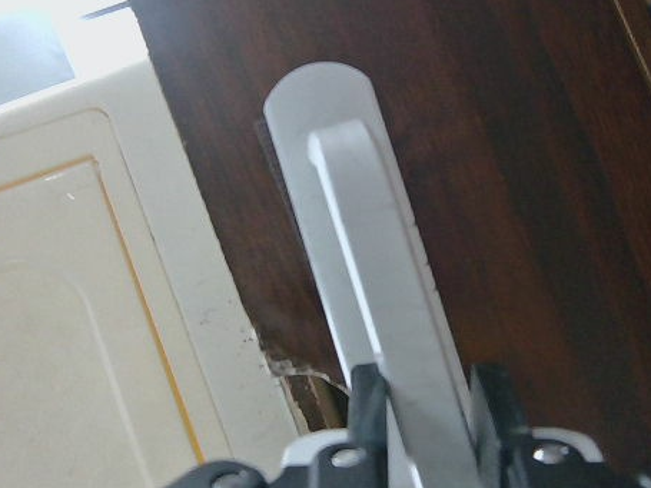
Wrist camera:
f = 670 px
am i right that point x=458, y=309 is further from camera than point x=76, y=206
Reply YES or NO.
NO
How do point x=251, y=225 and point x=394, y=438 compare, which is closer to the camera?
point x=394, y=438
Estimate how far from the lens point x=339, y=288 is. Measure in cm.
16.1
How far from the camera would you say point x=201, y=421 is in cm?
27.4
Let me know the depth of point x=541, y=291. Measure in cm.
17.6
